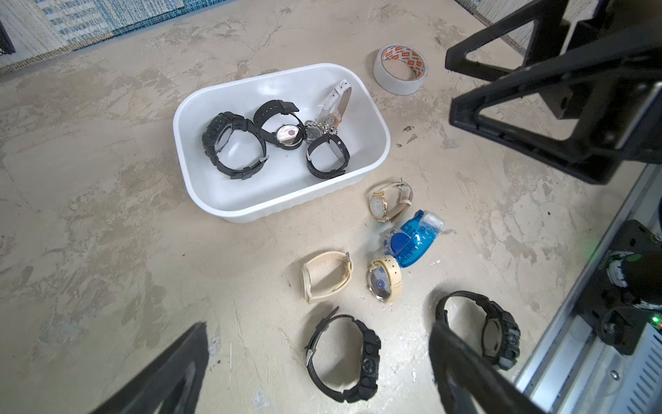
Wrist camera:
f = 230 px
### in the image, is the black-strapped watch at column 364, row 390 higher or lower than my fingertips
lower

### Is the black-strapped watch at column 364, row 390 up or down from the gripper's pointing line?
down

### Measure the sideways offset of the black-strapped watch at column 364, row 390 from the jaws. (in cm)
4.0 cm to the right

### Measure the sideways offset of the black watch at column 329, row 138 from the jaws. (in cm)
1.4 cm to the right

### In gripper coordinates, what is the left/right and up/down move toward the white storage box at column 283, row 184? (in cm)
4.9 cm to the left; 3.6 cm down

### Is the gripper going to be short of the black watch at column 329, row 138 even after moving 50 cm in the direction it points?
no

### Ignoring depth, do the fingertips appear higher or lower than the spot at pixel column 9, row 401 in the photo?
higher

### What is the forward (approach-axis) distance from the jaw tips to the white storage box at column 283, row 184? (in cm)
22.7 cm

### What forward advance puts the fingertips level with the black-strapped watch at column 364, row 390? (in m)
0.053 m

